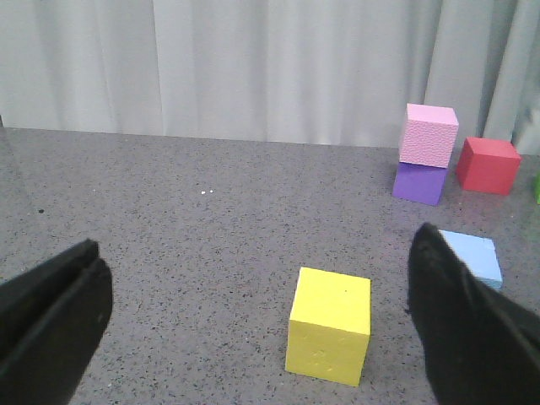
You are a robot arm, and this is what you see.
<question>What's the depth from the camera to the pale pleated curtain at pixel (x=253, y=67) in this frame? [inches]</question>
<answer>around 27 in</answer>
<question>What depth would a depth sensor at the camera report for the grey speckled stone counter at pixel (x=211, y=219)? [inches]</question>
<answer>around 21 in</answer>
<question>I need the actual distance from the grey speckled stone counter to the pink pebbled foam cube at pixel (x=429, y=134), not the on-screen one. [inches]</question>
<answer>around 12 in</answer>
